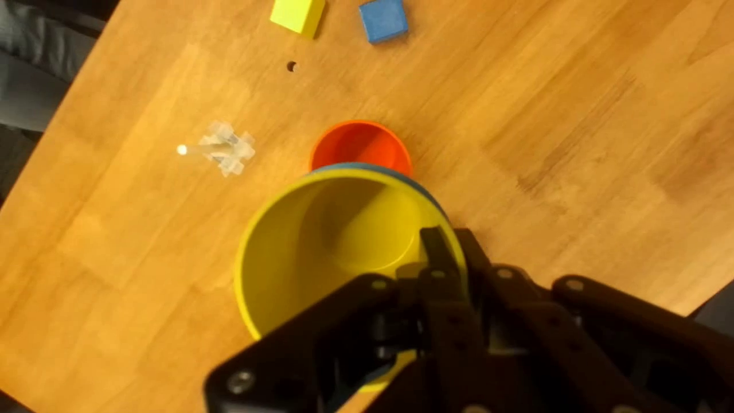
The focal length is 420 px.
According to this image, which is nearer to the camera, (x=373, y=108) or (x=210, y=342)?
(x=373, y=108)

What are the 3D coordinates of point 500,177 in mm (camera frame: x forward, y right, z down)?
(395, 124, -29)

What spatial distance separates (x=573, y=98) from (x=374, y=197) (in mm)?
253

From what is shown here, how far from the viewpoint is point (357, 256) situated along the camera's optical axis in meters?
0.228

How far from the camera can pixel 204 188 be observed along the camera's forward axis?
418 mm

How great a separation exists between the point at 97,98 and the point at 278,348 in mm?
411

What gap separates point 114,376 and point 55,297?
0.112 meters

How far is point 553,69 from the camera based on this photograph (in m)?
0.364

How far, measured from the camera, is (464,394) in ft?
0.238

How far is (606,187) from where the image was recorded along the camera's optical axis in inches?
15.35

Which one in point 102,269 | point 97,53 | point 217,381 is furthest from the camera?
point 102,269

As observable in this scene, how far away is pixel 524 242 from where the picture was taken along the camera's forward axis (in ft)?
1.347

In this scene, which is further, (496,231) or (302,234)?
(496,231)

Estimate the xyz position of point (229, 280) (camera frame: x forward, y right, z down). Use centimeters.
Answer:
(44.6, -14.7, 7.6)

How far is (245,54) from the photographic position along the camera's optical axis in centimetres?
37.9

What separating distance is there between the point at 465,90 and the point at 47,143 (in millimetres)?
408

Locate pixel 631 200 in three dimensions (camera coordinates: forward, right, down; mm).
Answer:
(392, 245, -8)

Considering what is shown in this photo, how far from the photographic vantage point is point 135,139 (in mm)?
409

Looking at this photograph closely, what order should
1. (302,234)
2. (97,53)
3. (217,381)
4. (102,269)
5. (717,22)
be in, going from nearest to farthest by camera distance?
(217,381)
(302,234)
(717,22)
(97,53)
(102,269)

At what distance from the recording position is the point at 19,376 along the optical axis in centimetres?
50.3

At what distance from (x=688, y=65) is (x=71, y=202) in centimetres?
59.3

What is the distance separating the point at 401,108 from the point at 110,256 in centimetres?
34.3
